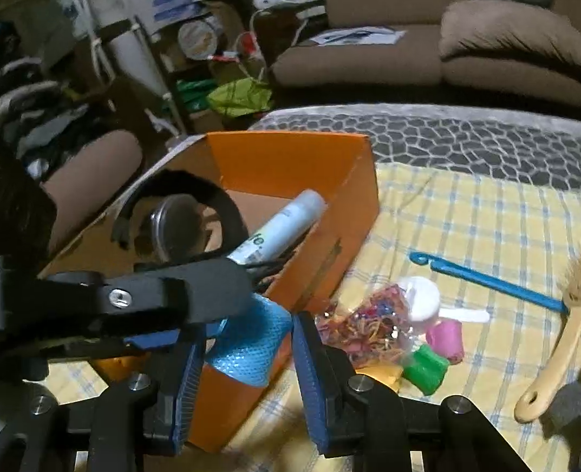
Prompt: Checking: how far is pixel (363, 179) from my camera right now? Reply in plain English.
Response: It's about 30.0cm away.

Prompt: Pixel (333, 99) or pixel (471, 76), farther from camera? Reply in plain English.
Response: It would be pixel (333, 99).

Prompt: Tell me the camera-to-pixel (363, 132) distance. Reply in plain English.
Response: About 52.1cm from the camera.

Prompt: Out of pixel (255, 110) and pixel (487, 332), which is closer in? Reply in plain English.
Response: That would be pixel (487, 332).

